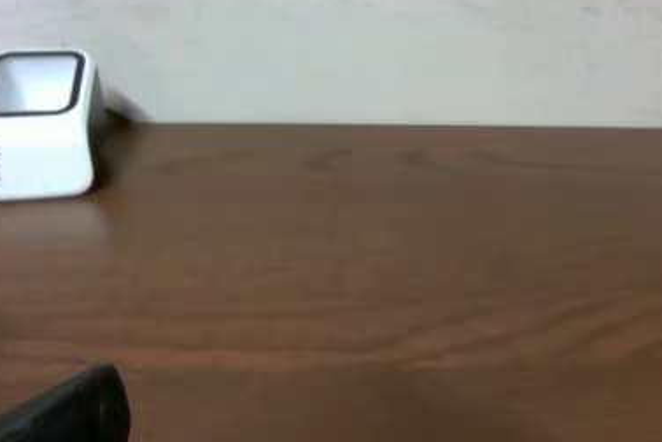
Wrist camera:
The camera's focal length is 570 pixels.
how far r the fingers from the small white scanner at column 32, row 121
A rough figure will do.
Approximately 17 in
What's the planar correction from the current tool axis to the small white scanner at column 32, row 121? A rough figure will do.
Left by 11 in; down by 2 in
